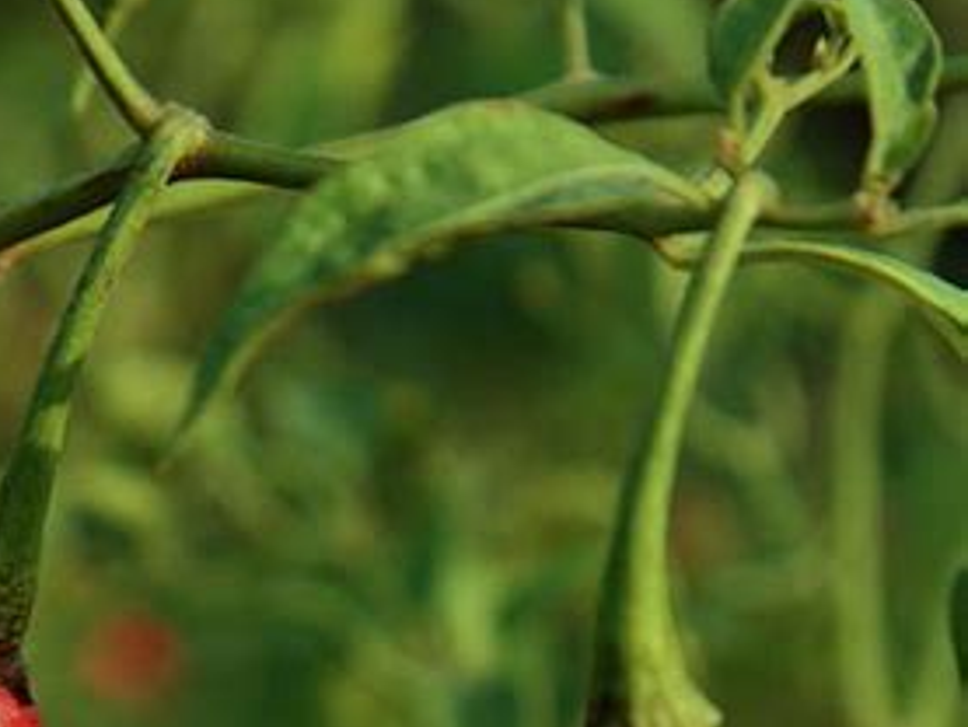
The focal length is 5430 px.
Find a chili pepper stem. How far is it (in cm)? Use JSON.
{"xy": [43, 431], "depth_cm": 26.9}
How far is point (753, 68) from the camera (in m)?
0.263
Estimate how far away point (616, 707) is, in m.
0.259
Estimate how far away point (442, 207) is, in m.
0.251
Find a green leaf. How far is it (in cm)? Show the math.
Position in the image: (435, 214)
Edges: (204, 351), (634, 152)
Apparent size = √((634 - 204)² + (351 - 152)²) = 474 px
Real size ≈ 2.2 cm
Distance from the camera = focal length × real size / apparent size = 5430 × 2.2 / 474 = 25.2 cm
